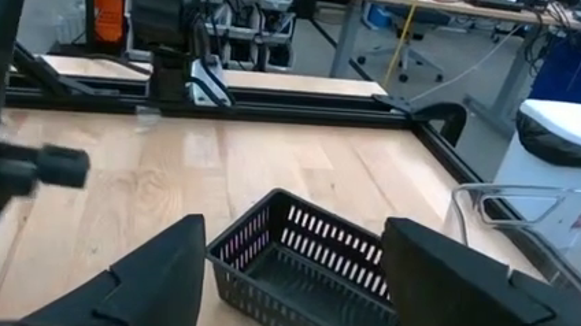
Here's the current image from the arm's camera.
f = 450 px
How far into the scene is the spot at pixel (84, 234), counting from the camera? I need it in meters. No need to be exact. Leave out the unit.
0.37
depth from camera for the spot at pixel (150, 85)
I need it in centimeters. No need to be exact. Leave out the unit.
57
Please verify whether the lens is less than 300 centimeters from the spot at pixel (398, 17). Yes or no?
no
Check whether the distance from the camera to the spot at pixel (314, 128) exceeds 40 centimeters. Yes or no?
yes
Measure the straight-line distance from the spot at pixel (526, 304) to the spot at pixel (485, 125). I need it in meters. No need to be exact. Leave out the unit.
3.03
